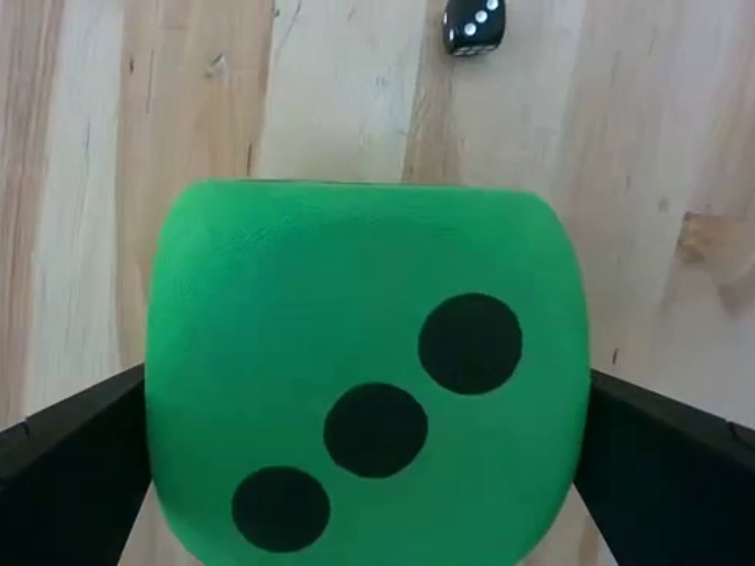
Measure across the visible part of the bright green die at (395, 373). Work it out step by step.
Real span ≈ 7.2 cm
Edges: (146, 371), (587, 375)
Span in pixels = √((587 − 146)² + (375 − 371)²) = 441 px
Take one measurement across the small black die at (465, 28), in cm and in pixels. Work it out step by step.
Real span ≈ 1.6 cm
Edges: (442, 28), (504, 28)
Span in pixels = 504 − 442 = 62 px
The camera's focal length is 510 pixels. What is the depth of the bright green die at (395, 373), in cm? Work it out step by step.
Depth = focal length × real span / span in pixels = 510 × 7.2 / 441 = 8.3 cm
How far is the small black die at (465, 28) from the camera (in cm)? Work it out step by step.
Depth = focal length × real span / span in pixels = 510 × 1.6 / 62 = 13.2 cm
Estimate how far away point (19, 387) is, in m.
0.167
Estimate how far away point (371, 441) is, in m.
0.082
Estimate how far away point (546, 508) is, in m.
0.085
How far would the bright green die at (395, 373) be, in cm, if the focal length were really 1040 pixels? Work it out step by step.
Depth = focal length × real span / span in pixels = 1040 × 7.2 / 441 = 17.0 cm
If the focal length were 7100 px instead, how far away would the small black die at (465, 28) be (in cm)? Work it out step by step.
Depth = focal length × real span / span in pixels = 7100 × 1.6 / 62 = 183.2 cm
